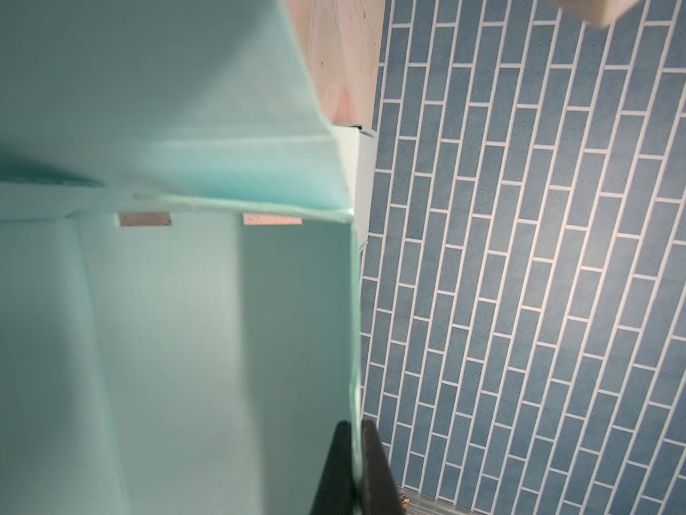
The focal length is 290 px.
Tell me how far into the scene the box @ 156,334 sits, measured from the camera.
5.4 in

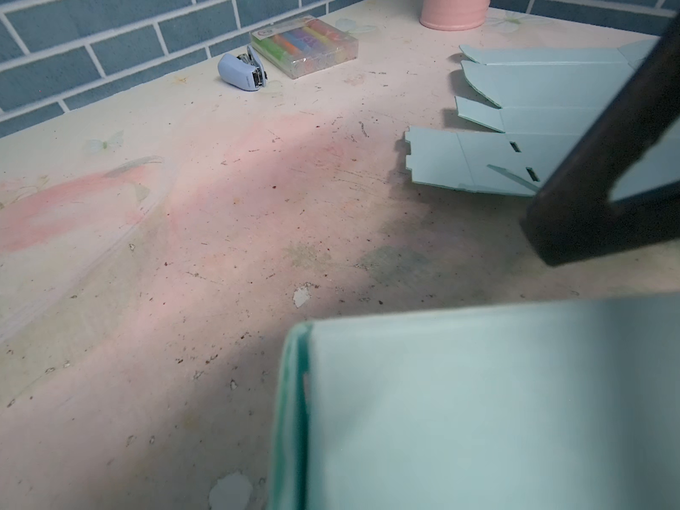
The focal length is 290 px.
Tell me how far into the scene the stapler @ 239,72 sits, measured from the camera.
13.6 in

